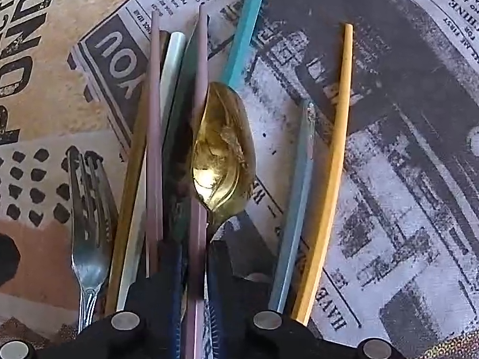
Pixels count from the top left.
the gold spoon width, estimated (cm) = 2
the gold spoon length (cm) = 5
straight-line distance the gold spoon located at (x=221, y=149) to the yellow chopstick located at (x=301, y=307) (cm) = 6
